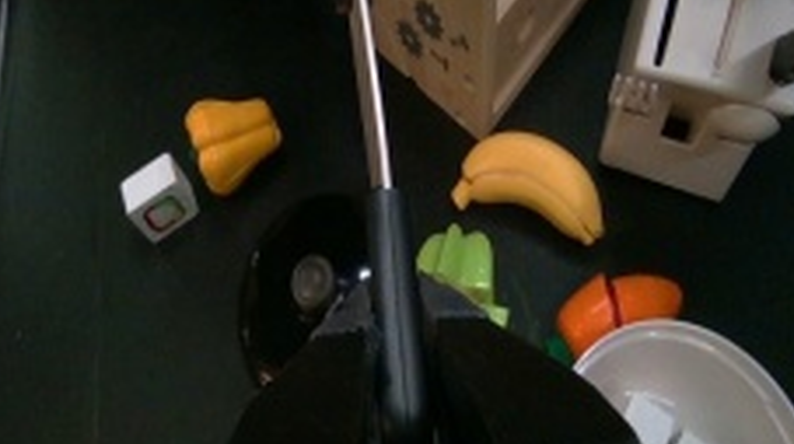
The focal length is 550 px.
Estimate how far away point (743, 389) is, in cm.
28.0
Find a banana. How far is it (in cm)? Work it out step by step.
Pixel: (529, 173)
Opposite edges: (464, 161), (599, 200)
Size in pixels = sqrt((599 - 464)**2 + (200 - 161)**2) = 141 px
Physical size ~ 8.8 cm
Depth = focal length * physical size / size in pixels = 550 * 8.8 / 141 = 34.3 cm
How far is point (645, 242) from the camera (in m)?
0.354
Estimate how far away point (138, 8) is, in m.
0.536
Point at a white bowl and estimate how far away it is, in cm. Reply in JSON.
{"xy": [708, 389], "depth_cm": 29.1}
